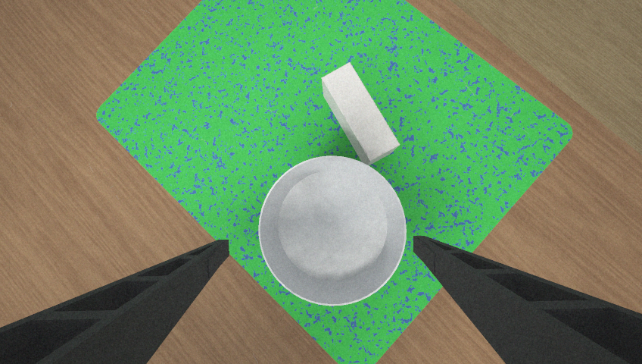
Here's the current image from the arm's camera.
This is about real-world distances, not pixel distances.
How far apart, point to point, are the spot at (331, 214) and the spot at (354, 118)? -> ~0.086 m.
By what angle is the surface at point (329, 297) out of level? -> ~86 degrees.
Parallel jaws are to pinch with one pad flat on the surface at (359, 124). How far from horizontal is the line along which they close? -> ~90 degrees.
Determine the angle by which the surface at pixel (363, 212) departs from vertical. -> ~90 degrees.
